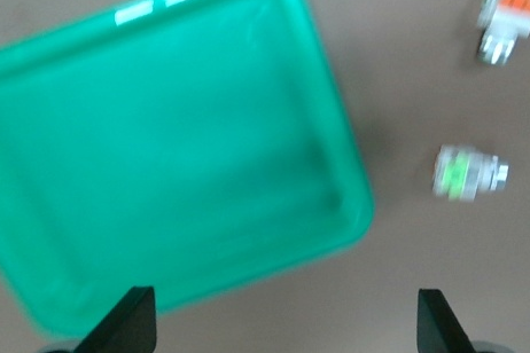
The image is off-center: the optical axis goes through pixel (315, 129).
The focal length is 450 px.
Q1. Tell me the x, y and z of the lime-green button as seen from the camera, in inches, with x forward, y right, z up.
A1. (16.5, 5.7, -1.7)

